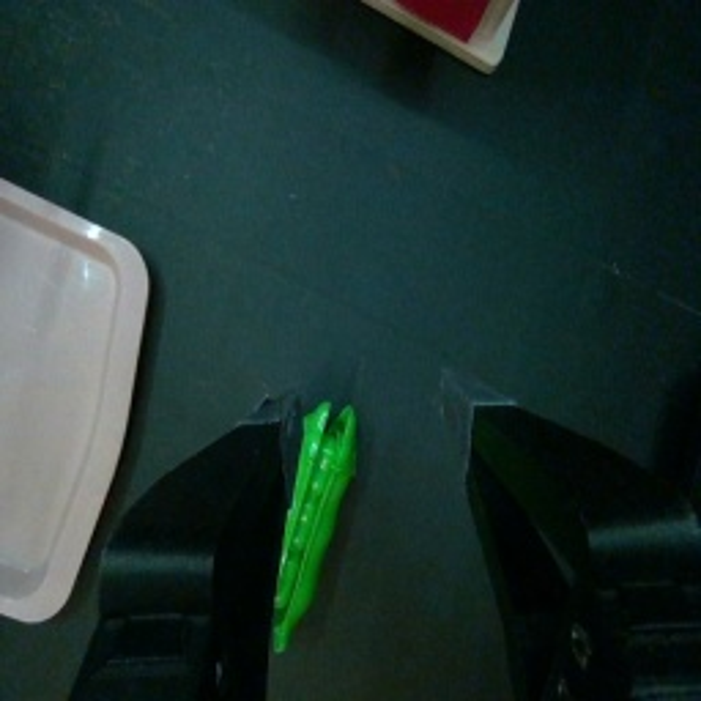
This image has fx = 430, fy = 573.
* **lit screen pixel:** Not visible
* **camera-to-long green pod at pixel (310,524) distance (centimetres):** 21.9
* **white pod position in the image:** Not in view
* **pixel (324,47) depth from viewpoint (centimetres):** 24.1
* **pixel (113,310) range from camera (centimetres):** 23.6
